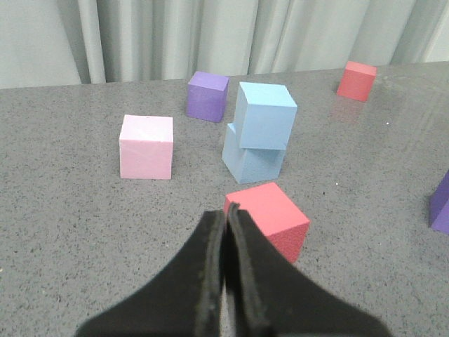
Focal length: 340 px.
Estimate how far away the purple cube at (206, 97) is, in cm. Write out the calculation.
True span ~ 7.9 cm
Opposite edges: (203, 119), (210, 73)
Span in pixels = sqrt((210 - 203)**2 + (119 - 73)**2) = 47 px
Depth = focal length * true span / span in pixels = 340 * 7.9 / 47 = 57.1 cm
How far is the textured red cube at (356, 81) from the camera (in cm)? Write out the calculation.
True span ~ 7.4 cm
Opposite edges: (351, 97), (363, 64)
Span in pixels = sqrt((363 - 351)**2 + (97 - 64)**2) = 35 px
Depth = focal length * true span / span in pixels = 340 * 7.4 / 35 = 71.9 cm
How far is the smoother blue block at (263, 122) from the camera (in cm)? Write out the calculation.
True span ~ 7.8 cm
Opposite edges: (262, 148), (267, 84)
Span in pixels = sqrt((267 - 262)**2 + (148 - 84)**2) = 64 px
Depth = focal length * true span / span in pixels = 340 * 7.8 / 64 = 41.4 cm
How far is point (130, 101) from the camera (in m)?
0.60
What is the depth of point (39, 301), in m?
0.29
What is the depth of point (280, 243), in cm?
32.4
